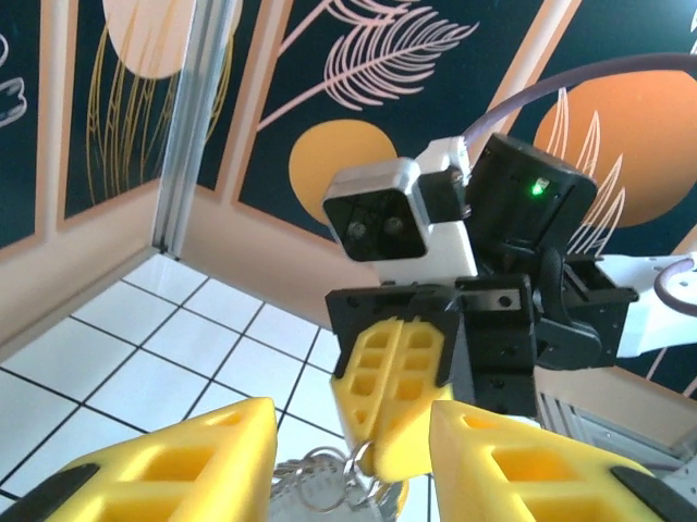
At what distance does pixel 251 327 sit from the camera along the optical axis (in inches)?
25.43

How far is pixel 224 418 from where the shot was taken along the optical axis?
0.080 m

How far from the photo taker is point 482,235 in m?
0.261

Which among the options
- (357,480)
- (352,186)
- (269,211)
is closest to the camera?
(357,480)

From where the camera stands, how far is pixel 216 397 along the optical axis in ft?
1.709

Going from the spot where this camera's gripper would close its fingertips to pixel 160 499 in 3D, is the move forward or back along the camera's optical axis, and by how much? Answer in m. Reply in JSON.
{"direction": "back", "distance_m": 0.035}

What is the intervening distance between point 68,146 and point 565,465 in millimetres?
548

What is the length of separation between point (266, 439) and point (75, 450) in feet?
1.417

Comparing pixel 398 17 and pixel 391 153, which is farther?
pixel 391 153

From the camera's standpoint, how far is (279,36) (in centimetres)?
61.2

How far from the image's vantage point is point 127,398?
1.561 ft

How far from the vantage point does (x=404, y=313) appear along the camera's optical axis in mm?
200

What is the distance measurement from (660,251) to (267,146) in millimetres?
628

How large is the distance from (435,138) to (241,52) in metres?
0.312

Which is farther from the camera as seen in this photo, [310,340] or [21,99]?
[310,340]

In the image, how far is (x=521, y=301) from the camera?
0.660 feet

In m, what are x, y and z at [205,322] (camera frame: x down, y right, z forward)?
(0.085, -0.204, 0.621)

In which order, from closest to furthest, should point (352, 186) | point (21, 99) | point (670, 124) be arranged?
1. point (352, 186)
2. point (21, 99)
3. point (670, 124)

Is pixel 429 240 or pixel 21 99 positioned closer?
pixel 429 240

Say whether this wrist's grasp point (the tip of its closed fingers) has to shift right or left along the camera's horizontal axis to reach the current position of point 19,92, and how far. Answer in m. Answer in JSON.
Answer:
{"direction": "left", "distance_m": 0.294}

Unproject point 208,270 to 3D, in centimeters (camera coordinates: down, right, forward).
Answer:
(1.3, -25.8, 80.7)

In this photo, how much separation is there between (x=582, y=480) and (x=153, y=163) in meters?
0.705

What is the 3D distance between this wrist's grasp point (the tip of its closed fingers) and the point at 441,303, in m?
0.109

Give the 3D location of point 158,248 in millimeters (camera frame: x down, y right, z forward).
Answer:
(-27, -333, 761)

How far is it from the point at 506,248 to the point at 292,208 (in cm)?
51.0

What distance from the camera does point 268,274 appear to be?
0.789 m

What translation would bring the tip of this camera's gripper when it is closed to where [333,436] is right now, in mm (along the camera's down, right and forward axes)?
(183, -17, 444)
